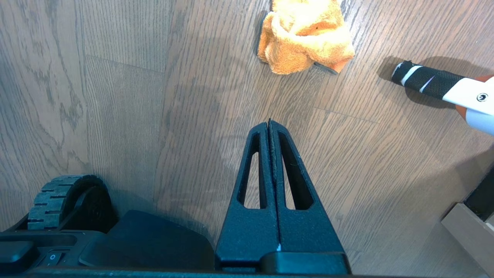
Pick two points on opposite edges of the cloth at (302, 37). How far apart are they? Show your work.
Real size: about 13.5 cm
Opposite edges: (259, 37), (351, 37)
Apparent size = 351 - 259 = 92 px
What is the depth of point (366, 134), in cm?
44.6
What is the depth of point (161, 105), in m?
0.42
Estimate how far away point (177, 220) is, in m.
0.54
